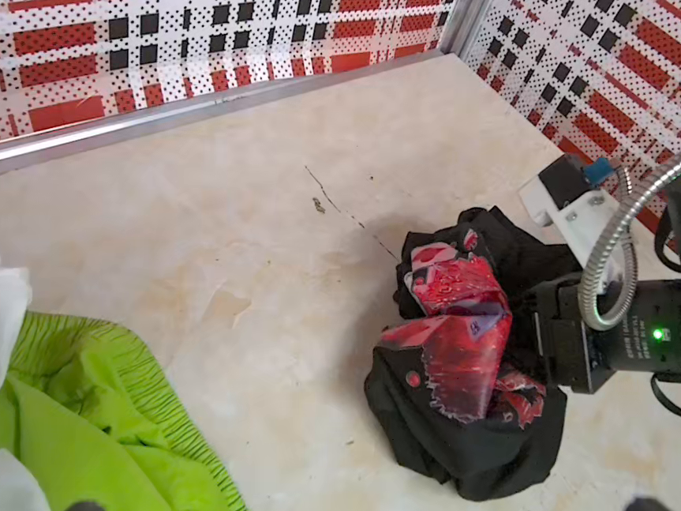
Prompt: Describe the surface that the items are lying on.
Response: They are lying on a beige, marble-look surface with a thin dark crack.

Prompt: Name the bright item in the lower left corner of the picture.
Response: Lime green elasticated garment

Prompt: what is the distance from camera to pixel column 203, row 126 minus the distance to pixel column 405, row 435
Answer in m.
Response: Approx. 0.159 metres.

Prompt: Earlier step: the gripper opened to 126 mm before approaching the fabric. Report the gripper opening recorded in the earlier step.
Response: 126 mm

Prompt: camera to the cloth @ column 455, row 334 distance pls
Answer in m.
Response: Approx. 0.351 metres.

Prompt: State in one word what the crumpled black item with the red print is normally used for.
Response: Wearing

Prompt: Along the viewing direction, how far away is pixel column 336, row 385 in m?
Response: Approx. 0.421 metres.

